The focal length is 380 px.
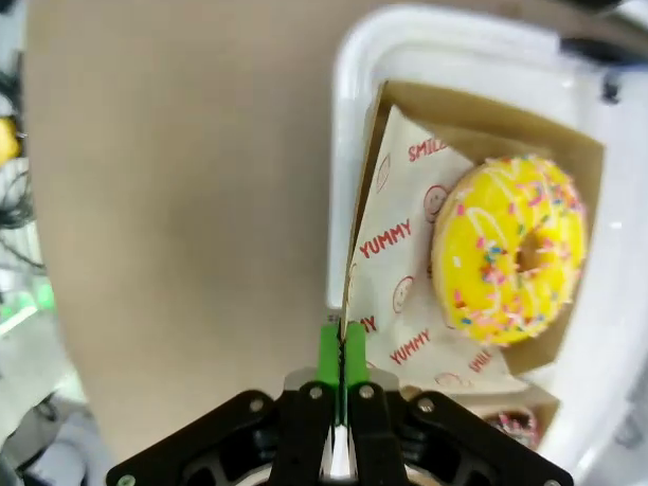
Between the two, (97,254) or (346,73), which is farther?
(97,254)

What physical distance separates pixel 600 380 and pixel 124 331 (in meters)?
0.43

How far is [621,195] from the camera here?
0.719ft

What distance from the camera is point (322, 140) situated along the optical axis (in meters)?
0.23

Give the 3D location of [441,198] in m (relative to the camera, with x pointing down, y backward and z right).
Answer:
(-0.021, -0.173, 0.055)

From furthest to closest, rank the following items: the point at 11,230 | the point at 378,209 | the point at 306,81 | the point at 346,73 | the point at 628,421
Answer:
the point at 11,230 > the point at 628,421 > the point at 306,81 > the point at 346,73 > the point at 378,209

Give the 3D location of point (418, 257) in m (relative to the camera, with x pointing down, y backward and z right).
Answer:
(0.007, -0.174, 0.044)

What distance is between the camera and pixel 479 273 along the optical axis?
15.3 centimetres

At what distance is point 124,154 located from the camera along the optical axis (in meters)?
0.24

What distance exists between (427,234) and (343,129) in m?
0.07

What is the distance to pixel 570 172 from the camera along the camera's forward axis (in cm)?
17.5

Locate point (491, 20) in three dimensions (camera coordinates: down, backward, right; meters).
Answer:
(-0.123, -0.172, 0.092)

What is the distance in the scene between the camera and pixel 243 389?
12.03 inches

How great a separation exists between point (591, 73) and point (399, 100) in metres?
0.13

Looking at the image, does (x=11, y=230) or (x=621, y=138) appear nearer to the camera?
(x=621, y=138)

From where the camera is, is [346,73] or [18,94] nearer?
[346,73]

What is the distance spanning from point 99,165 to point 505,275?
26.8cm

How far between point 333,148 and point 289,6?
9.4 cm

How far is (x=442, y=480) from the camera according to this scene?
0.303 feet

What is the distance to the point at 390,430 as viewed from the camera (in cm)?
8.8

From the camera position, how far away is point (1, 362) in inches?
13.75

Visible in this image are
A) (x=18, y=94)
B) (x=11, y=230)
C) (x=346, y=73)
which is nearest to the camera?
(x=346, y=73)

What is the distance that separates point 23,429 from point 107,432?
2.42m
